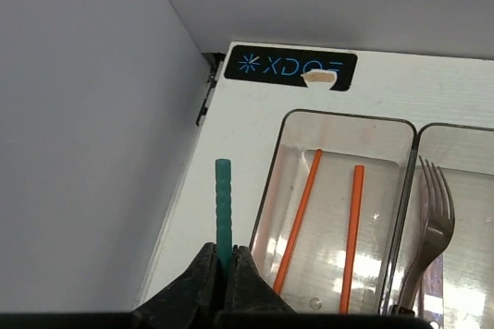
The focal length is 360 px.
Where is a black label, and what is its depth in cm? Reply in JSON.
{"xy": [254, 64], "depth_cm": 31.4}
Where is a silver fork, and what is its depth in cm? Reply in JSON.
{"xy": [438, 233], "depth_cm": 22.8}
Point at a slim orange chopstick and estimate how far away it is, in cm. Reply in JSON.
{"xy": [286, 260], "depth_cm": 26.1}
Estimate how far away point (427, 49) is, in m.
0.268
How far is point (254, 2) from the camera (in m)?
0.274
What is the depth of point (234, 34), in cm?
31.7
